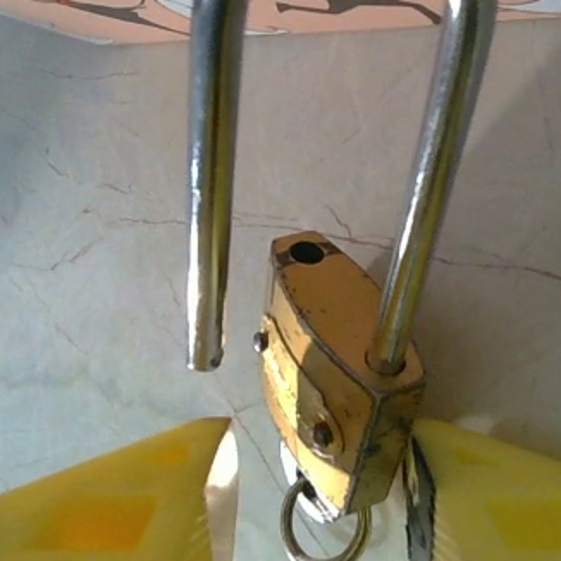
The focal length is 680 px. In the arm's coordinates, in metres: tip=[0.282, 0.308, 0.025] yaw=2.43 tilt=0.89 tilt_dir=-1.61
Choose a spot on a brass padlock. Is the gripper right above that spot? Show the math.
Brass padlock: pixel (334, 370)
Where the gripper would land: (319, 453)
Gap right in the image ≈ 0.009 m
Gap up in the image ≈ 0.011 m
Image right, in the arm's axes = (cos(yaw), sin(yaw)) = (cos(2.43), sin(2.43)) = (-0.757, 0.653)
Image up, in the arm's axes = (-sin(yaw), cos(yaw)) = (-0.653, -0.757)
Move = gap right × image right + gap up × image up = 0.009 × (-0.757, 0.653) + 0.011 × (-0.653, -0.757) = (-0.014, -0.002) m
New position = tip + move = (0.282, 0.308) + (-0.014, -0.002) = (0.268, 0.306) m
Distance to move = √((-0.014)² + (-0.002)²) = 0.014 m
Lined up (within 0.02 m)? 0.014 < 0.02, so yes
